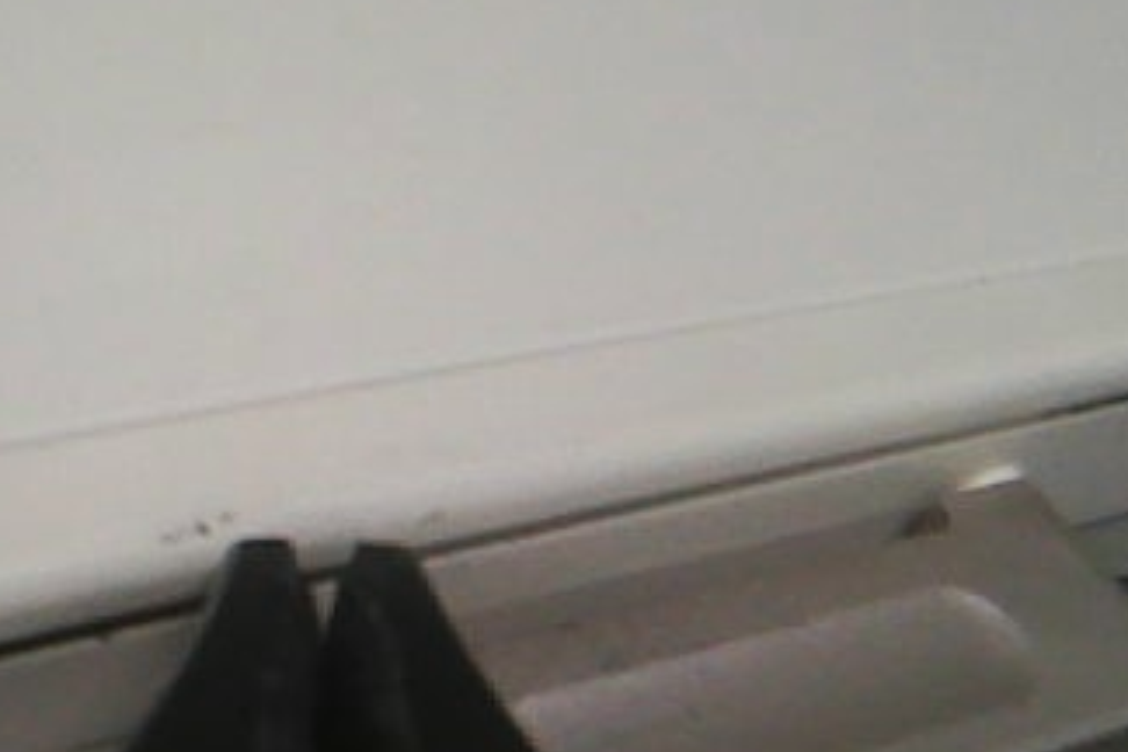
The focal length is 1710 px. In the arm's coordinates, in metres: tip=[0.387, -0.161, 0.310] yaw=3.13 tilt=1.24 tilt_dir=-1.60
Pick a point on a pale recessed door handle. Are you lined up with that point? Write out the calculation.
Pale recessed door handle: at (736, 698)
Spot straight below the gripper: (308, 708)
Error right in the picture ≈ 0.035 m
Error up in the picture ≈ 0.010 m
Picture right, in the arm's axes = (cos(yaw), sin(yaw)) = (cos(3.13), sin(3.13)) = (-1.000, 0.012)
Picture up, in the arm's axes = (-sin(yaw), cos(yaw)) = (-0.012, -1.000)
Move = error right × picture right + error up × picture up = 0.035 × (-1.000, 0.012) + 0.010 × (-0.012, -1.000) = (-0.035, -0.010) m
New position = tip + move = (0.387, -0.161) + (-0.035, -0.010) = (0.352, -0.171) m
Distance to move = √((-0.035)² + (-0.010)²) = 0.036 m
Lined up (within 0.02 m)? 0.036 ≥ 0.02, so no
